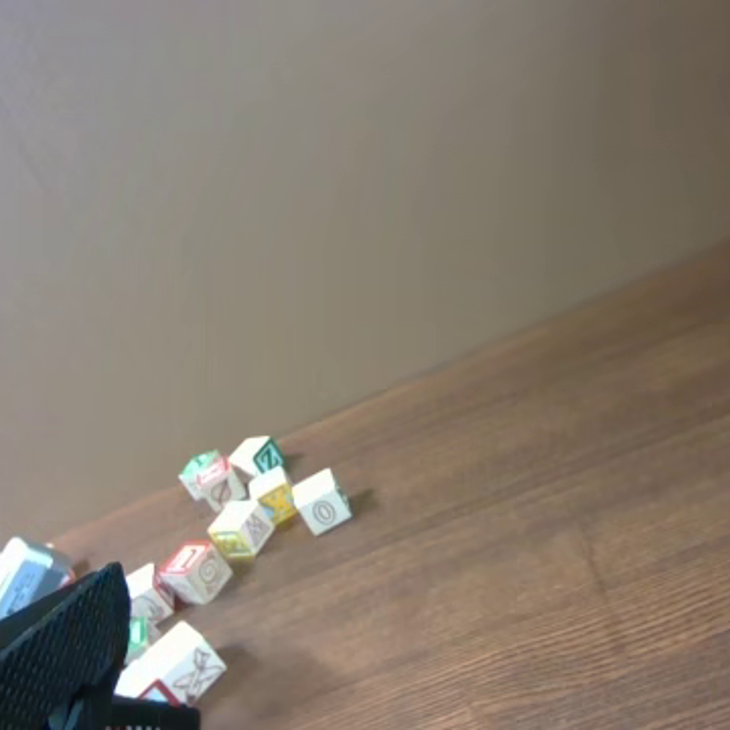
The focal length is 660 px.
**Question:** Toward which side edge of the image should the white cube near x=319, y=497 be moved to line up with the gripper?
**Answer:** Right.

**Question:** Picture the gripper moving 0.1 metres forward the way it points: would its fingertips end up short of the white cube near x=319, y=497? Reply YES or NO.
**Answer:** YES.

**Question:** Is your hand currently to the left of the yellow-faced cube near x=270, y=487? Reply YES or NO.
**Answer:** NO.

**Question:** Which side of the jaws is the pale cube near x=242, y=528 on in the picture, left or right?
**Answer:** Left.

